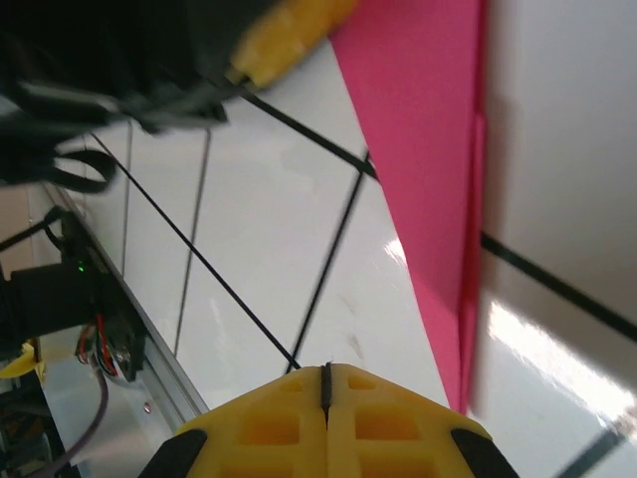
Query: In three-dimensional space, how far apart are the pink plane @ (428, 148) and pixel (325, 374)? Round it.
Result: 7 cm
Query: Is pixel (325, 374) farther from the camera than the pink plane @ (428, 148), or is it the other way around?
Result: the pink plane @ (428, 148)
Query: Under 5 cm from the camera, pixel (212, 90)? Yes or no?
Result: no
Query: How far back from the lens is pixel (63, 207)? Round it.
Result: 45 cm
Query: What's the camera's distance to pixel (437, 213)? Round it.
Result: 12 cm
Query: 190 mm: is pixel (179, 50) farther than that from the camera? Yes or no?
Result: no
